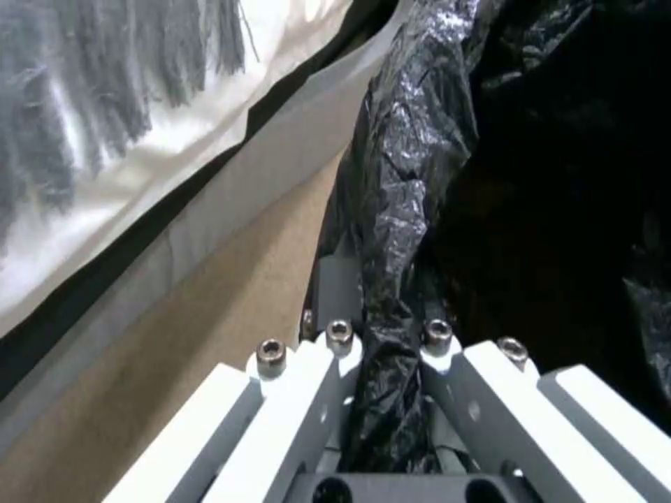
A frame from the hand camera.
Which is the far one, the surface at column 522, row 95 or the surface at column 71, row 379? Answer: the surface at column 71, row 379
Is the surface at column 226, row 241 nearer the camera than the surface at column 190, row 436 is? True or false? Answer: false
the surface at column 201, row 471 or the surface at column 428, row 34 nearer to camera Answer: the surface at column 201, row 471
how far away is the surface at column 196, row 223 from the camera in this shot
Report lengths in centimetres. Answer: ~56.5 cm
